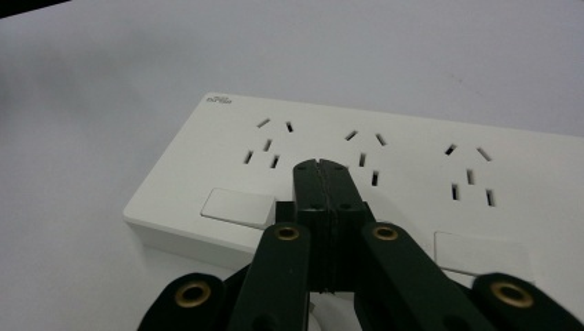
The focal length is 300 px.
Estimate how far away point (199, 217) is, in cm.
11.8
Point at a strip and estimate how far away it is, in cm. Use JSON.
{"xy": [384, 171], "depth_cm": 12.6}
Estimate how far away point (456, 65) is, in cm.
21.4
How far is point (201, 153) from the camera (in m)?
0.14
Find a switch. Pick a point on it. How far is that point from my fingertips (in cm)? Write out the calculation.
Where the fingertips would meet: at (315, 182), depth ≈ 11.2 cm
Switch: at (237, 207), depth ≈ 11.9 cm
Ahead = object depth - fingertip depth = 11.9 - 11.2 = 0.7 cm
Right of the fingertips ≈ -3.0 cm
Down from the fingertips ≈ 1.0 cm
Total distance = sqrt(ahead^2 + right^2 + down^2) = sqrt(0.7^2 + (-3.0)^2 + 1.0^2) = 3.2 cm
